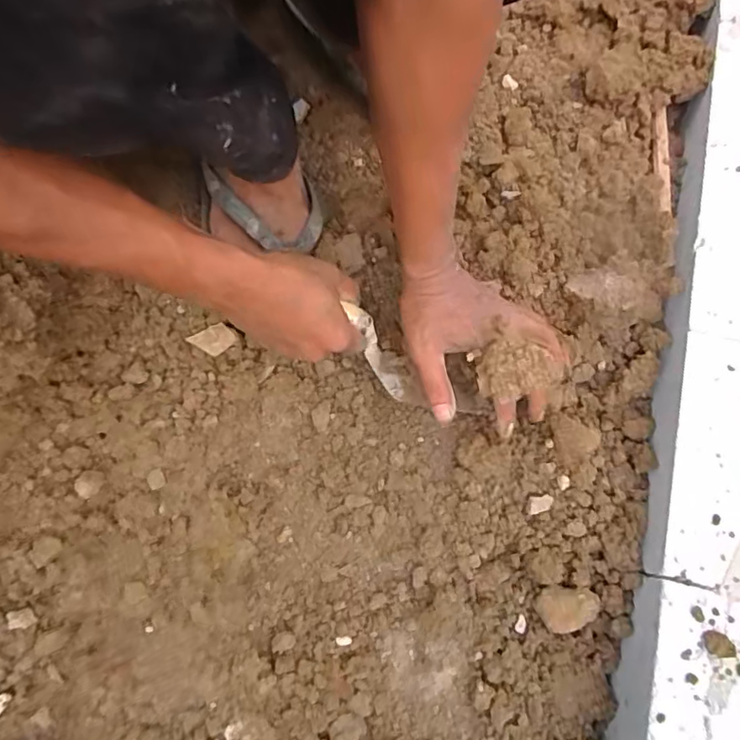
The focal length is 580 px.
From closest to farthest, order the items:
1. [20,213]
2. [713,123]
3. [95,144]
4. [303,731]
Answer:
[95,144]
[20,213]
[303,731]
[713,123]

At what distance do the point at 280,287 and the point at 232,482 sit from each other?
0.200m

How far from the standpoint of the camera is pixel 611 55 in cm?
58.1

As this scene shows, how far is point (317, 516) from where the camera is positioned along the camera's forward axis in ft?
1.784

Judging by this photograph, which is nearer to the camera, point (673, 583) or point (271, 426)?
point (673, 583)

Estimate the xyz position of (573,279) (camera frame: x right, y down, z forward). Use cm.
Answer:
(20.0, -8.9, 55.0)

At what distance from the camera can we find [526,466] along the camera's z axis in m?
0.538

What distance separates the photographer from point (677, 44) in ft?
1.955

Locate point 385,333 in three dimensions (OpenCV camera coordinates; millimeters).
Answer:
(15, -35, 536)

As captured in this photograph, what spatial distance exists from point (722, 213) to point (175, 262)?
504 mm

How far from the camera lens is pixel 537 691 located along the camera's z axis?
50.1 cm

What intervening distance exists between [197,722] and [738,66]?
0.799 meters

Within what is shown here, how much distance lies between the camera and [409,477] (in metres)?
0.546

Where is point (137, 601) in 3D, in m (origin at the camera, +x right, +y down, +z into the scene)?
(-0.191, 0.192, 0.511)

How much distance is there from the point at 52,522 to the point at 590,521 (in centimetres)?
45.2

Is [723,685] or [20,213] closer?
[20,213]

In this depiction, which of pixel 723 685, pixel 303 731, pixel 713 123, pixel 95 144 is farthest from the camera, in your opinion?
pixel 713 123

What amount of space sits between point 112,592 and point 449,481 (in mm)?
297

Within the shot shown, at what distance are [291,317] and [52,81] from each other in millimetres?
268

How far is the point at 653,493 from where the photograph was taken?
51.4 centimetres

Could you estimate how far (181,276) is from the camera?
406mm

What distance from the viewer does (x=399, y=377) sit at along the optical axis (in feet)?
1.722
